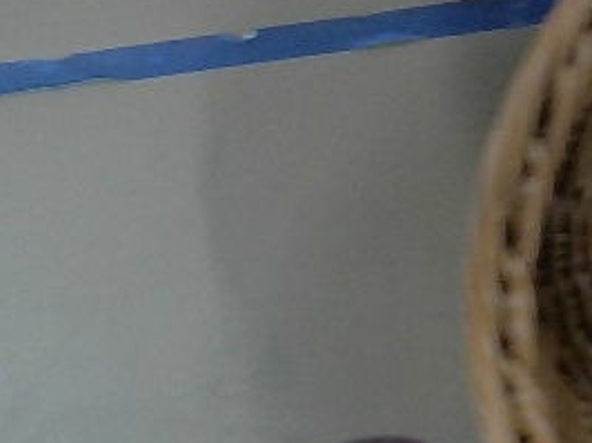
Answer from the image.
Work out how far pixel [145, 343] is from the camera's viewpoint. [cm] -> Maybe 31.4 centimeters.
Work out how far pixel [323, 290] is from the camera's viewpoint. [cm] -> Maybe 31.8 centimeters.
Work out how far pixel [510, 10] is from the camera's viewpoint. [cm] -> Maybe 31.0 centimeters.
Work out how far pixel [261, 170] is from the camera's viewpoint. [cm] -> Maybe 30.9 centimeters.
